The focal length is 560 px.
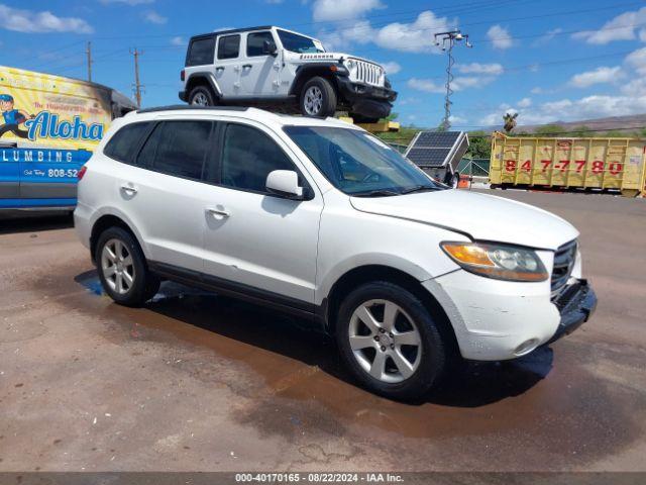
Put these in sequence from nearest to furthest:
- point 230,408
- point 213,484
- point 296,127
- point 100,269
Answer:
point 213,484, point 230,408, point 296,127, point 100,269

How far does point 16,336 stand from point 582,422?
419cm

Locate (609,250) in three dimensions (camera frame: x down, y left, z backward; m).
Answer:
(0.12, -4.63, -8.99)

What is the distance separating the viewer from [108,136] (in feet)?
17.6

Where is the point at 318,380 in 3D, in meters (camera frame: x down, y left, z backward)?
(0.95, 0.03, -3.84)

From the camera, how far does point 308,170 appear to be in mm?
3869

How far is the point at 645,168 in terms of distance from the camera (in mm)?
22000

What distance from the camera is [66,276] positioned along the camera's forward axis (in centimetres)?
647

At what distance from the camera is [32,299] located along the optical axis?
5512 millimetres

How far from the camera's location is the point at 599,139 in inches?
893

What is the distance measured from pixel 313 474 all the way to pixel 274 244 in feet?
5.36

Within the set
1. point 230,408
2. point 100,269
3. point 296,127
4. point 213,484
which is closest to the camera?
point 213,484

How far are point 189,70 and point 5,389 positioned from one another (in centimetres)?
938

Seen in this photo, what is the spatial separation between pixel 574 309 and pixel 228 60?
9340 millimetres

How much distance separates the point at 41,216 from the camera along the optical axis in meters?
11.0

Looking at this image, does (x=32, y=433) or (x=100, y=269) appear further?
(x=100, y=269)

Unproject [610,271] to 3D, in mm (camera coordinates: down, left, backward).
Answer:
(388, -3871, -7492)

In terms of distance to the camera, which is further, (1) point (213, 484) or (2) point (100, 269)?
(2) point (100, 269)

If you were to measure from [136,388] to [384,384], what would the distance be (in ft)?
5.25

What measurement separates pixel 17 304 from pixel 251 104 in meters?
6.63

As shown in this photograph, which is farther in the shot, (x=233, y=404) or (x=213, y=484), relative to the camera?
(x=233, y=404)

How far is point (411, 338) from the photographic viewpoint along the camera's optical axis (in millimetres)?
3363

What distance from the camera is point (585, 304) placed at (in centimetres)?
364
